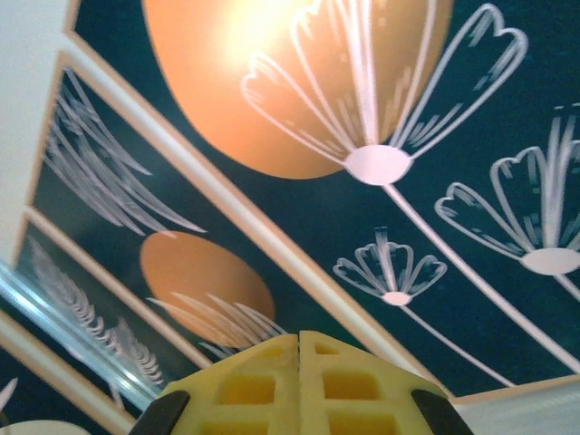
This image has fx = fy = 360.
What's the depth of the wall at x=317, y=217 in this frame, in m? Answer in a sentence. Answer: The camera is separated from the wall at x=317, y=217 by 0.378 meters.
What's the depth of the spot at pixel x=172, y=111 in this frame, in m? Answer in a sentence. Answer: The camera is separated from the spot at pixel x=172, y=111 by 0.377 meters.
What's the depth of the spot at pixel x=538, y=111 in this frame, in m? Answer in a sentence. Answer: The camera is separated from the spot at pixel x=538, y=111 by 0.252 meters.
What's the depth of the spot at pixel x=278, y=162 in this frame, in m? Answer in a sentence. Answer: The camera is separated from the spot at pixel x=278, y=162 by 0.360 meters.
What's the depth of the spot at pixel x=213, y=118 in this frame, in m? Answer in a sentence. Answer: The camera is separated from the spot at pixel x=213, y=118 by 0.361 meters.
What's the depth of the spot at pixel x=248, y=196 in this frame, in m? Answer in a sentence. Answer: The camera is separated from the spot at pixel x=248, y=196 by 0.399 meters.
